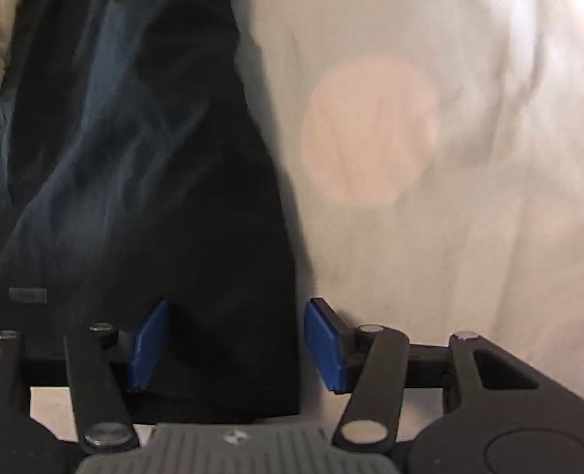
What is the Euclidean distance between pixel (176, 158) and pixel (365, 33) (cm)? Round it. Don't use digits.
Twelve centimetres.
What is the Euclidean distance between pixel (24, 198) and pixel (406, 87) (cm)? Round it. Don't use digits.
Twenty-six centimetres.
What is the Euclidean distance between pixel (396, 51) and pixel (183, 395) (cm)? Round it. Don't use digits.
Seventeen centimetres.
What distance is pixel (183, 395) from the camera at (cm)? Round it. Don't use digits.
Fourteen centimetres.
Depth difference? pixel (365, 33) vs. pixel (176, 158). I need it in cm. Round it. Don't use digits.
Four centimetres.
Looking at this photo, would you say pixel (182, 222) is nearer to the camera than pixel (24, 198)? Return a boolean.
True
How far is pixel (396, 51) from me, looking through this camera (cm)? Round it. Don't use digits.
Nineteen centimetres.
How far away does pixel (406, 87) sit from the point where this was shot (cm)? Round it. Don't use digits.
Eighteen centimetres.
